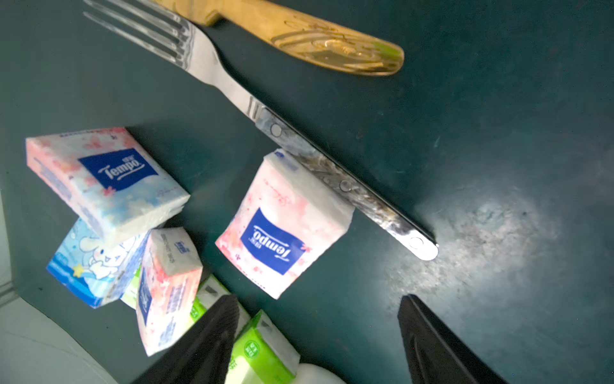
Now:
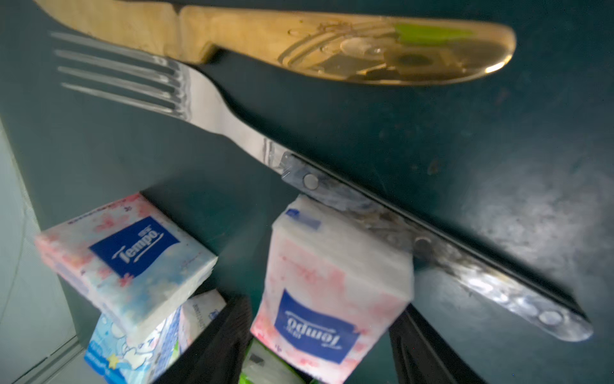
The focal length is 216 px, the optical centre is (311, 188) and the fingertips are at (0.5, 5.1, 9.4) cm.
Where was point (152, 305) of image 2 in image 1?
[130, 215]
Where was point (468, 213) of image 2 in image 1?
[377, 168]
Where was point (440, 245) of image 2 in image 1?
[356, 187]
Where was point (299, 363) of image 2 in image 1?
[251, 270]
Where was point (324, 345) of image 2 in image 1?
[277, 256]
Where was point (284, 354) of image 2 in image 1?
[242, 262]
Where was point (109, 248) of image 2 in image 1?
[95, 163]
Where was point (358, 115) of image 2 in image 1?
[316, 89]
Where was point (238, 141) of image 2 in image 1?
[225, 92]
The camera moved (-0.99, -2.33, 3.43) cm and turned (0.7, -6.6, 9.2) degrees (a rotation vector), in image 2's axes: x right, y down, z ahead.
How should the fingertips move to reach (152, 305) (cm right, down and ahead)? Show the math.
In image 1: (130, 215)
Lens distortion: small, but non-square pixels can throw off triangulation
Depth by eye ≈ 11.6 cm
Right of the camera ≈ -8.6 cm
Down from the camera ≈ 5.9 cm
From the fingertips = (right, down, depth) - fingertips = (-8.6, 5.9, 11.6) - (0.5, 5.1, 9.4) = (-9.1, 0.8, 2.2) cm
Between the fingers? no
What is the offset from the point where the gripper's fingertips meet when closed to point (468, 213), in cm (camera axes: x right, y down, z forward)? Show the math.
In image 1: (377, 168)
Lens distortion: small
With the camera's turn undone = (377, 168) rotated by (-0.7, 6.6, -9.2) degrees = (401, 157)
Disparity in x = 401 - 468 = -67 px
Pixels from centre = 401 - 311 = 90 px
Depth = (focal length · move right - pixels from centre · move ahead) / disparity = (216 · (-0.99) - 90 · 3.43) / (-67) = (-213.84 - 308.7) / (-67) = -522.54 / (-67) = 7.8 cm
Right of the camera = (x - centre x) · depth / focal length = (468 - 311) · 7.8 / 216 = 5.7 cm
Down from the camera = (y - centre y) · depth / focal length = (213 - 188) · 7.8 / 216 = 0.9 cm
From the fingertips = (right, down, depth) - fingertips = (5.7, 0.9, 7.8) - (0.5, 5.1, 9.4) = (5.2, -4.2, -1.6) cm
Between the fingers? no
